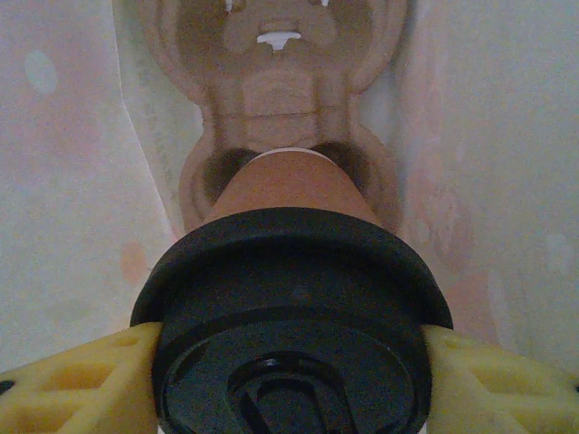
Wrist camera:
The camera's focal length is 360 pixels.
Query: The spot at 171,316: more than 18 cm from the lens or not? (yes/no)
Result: no
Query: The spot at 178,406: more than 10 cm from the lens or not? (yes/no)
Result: no
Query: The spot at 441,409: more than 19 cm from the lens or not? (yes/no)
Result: no
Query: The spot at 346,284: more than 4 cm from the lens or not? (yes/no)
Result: yes
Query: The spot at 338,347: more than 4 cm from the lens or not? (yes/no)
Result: yes
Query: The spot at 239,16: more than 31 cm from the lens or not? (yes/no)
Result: no
